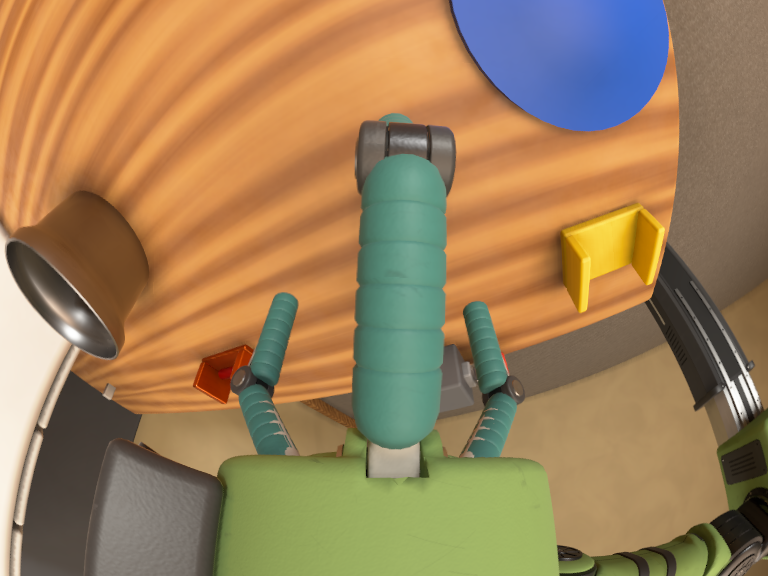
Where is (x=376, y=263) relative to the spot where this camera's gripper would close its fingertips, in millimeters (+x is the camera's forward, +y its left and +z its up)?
(-90, 1, -9)

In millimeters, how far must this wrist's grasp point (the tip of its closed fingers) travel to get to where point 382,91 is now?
105

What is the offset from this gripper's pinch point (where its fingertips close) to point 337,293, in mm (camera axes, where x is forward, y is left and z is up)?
(139, 43, -17)

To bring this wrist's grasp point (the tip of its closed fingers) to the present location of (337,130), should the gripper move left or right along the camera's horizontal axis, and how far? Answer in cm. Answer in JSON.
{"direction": "left", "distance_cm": 3.0}

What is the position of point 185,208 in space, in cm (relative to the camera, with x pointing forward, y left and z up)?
(19.9, 16.5, 6.6)

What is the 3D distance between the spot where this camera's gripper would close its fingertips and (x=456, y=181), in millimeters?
98

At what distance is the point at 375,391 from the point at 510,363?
6.677 ft

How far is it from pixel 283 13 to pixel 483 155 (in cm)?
15.6

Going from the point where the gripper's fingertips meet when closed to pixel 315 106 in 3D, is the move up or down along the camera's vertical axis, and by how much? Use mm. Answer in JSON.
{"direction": "up", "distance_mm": 99}

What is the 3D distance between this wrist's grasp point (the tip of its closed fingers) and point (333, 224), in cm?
10.0

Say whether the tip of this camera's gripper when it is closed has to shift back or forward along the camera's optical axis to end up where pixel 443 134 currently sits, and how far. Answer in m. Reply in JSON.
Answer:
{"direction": "back", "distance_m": 0.088}

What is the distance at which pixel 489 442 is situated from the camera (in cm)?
8.8

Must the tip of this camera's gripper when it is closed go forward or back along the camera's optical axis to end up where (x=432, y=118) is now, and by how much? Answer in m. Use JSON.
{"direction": "forward", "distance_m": 0.028}

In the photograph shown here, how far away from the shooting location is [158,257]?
0.235 m

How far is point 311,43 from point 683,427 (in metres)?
3.012

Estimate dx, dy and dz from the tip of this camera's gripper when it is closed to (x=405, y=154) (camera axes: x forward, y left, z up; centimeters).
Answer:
(-8.8, -0.3, 0.8)

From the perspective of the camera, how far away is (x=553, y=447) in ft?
6.134

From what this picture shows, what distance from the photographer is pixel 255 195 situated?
7.71 inches

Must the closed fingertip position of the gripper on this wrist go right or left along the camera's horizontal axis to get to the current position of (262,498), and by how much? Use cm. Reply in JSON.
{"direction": "left", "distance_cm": 1.8}

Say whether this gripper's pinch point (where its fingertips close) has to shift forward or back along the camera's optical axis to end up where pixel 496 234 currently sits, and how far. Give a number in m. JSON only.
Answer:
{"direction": "forward", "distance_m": 0.090}
